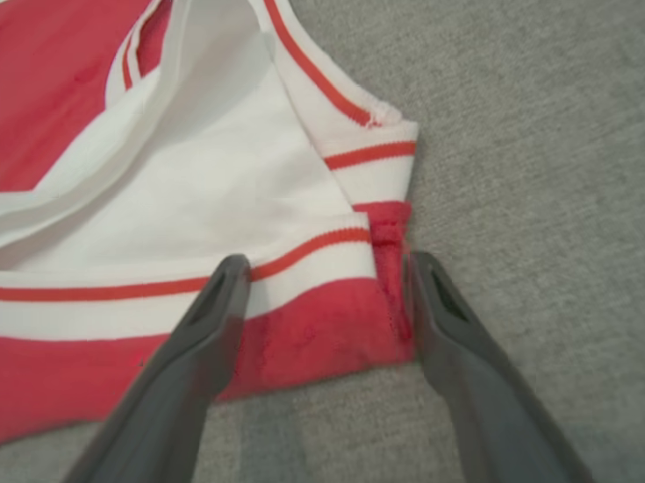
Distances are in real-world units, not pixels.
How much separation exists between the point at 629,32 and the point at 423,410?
100 mm

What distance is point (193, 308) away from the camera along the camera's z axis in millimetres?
88

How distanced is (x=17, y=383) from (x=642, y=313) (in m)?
0.15

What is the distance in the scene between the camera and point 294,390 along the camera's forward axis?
0.325 ft

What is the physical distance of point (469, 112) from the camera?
0.11 m

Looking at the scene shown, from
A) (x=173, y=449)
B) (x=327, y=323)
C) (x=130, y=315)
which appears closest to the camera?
(x=173, y=449)

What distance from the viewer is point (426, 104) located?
4.46 inches

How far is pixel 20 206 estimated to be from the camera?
127mm

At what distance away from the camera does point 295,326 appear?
0.10m

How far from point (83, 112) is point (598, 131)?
0.554 feet

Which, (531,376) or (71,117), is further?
(71,117)

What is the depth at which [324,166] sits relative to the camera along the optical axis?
0.11 meters

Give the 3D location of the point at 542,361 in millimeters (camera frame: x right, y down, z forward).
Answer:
(42, 23, 84)

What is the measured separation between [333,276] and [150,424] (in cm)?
4.7

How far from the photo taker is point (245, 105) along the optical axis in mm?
128

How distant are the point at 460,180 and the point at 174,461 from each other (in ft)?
0.27

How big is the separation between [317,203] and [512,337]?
5.3 centimetres

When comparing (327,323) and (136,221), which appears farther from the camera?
(136,221)

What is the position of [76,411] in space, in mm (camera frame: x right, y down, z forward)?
(-65, 45, 113)

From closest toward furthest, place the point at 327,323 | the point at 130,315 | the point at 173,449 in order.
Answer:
the point at 173,449 → the point at 327,323 → the point at 130,315

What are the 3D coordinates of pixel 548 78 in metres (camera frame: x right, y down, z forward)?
(0.054, -0.039, 0.104)

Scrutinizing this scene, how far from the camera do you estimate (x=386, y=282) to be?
0.10m
